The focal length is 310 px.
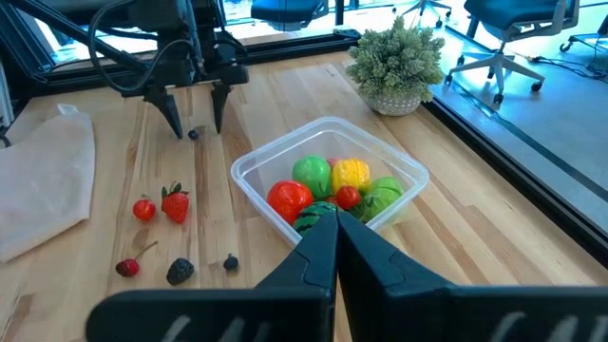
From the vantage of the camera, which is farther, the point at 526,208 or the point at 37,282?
the point at 526,208

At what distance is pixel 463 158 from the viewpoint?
1.495ft

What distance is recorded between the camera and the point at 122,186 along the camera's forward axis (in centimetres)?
42.9

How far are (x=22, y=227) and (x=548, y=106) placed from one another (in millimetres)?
2986

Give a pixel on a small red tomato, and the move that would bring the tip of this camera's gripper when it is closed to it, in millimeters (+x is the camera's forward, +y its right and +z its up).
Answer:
[143, 209], offset (263, -208, -26)

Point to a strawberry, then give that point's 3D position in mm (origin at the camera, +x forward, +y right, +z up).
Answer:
(175, 203), at (371, -159, -37)

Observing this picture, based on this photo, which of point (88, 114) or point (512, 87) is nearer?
point (88, 114)

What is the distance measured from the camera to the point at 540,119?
2216 millimetres

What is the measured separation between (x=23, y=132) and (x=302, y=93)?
0.503 meters

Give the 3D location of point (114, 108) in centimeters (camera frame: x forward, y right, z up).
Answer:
(58.8, -37.0, 12.2)

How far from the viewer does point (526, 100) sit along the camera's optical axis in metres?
2.414

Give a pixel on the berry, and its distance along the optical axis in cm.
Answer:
(194,135), 50.1 cm

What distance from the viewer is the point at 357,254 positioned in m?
0.075

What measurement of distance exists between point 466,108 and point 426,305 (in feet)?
8.708

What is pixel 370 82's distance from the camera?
482mm

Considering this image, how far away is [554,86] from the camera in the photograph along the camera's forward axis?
2555 millimetres

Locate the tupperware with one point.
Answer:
(249, 176)

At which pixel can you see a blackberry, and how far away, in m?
(179, 272), 0.317 m

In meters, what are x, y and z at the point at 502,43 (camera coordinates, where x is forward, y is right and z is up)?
(2.446, 1.550, 1.034)

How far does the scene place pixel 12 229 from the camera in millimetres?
369

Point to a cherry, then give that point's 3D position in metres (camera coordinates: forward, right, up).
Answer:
(127, 268), at (0.319, -0.187, -0.099)

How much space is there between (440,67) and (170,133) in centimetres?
45.1

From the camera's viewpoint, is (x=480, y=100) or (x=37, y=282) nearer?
(x=37, y=282)
